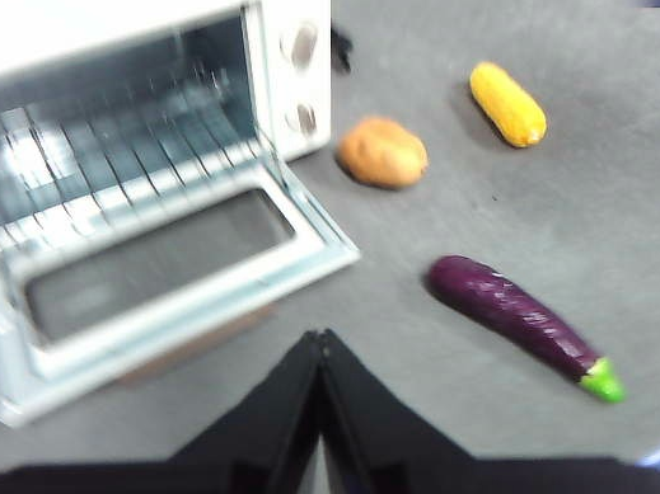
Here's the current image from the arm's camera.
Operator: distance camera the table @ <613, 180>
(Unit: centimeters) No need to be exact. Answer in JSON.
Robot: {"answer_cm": 60}
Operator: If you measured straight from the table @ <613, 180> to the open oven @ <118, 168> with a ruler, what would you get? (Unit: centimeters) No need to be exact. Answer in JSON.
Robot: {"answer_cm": 50}
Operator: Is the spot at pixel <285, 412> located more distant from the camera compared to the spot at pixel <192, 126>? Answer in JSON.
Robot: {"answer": false}
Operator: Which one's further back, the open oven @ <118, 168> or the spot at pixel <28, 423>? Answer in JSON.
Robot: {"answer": "open oven @ <118, 168>"}
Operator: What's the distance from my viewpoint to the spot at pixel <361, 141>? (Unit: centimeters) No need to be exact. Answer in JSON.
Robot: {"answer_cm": 56}
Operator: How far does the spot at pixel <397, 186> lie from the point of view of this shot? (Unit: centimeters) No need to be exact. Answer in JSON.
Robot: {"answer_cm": 58}
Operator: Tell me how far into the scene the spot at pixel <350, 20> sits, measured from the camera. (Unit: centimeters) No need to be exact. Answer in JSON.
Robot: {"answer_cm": 80}
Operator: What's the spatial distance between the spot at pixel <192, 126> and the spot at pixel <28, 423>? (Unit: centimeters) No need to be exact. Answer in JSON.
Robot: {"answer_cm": 32}
